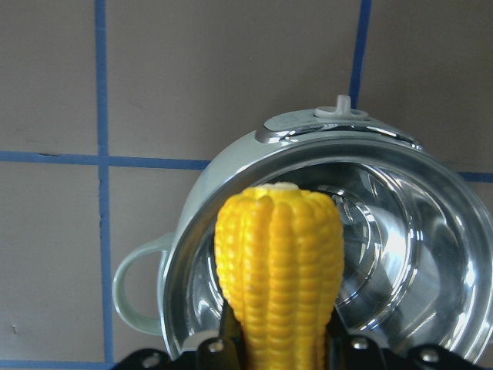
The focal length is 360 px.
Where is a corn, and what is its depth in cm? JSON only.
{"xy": [278, 243], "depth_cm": 12.2}
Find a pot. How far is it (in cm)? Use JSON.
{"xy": [417, 288], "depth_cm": 30.1}
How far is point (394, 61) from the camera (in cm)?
34.2
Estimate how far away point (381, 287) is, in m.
0.326
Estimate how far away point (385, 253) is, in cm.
32.5
